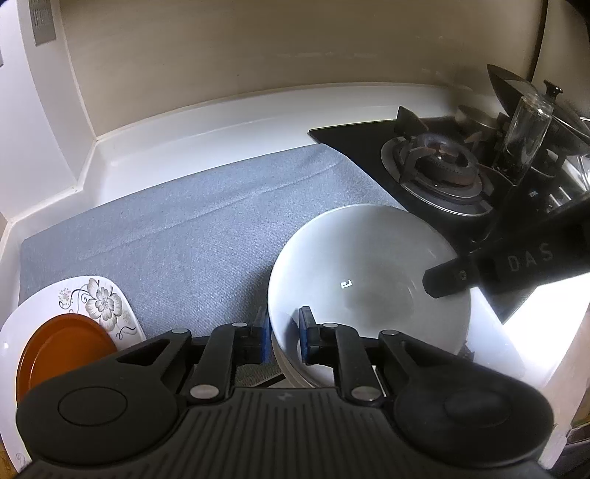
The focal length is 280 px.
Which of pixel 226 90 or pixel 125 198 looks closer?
pixel 125 198

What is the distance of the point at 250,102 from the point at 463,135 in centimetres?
46.8

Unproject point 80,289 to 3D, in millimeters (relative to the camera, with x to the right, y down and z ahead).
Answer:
(-202, 40, 208)

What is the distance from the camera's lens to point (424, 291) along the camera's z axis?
157 mm

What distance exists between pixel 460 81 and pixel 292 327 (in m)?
0.849

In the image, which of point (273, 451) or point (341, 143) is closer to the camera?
point (273, 451)

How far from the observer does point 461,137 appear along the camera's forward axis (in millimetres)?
473

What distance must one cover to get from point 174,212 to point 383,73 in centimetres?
52.7

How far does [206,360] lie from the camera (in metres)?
0.074

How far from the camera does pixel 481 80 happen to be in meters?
0.589

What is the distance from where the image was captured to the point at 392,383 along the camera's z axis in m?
0.071

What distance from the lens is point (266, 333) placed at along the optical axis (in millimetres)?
112

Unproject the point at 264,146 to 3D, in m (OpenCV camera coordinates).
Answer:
(-0.036, -0.162, 0.413)

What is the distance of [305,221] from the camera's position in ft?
1.006

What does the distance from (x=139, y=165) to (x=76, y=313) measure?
279 mm

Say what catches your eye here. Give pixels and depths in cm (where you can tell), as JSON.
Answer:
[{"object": "orange plate", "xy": [63, 350], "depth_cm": 18.2}, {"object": "flowered plate", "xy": [96, 306], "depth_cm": 20.6}, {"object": "white bowl", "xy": [369, 280], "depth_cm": 17.8}, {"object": "glass bottle", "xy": [524, 129]}]

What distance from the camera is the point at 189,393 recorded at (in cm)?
5.8

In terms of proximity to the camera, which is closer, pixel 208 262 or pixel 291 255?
pixel 291 255
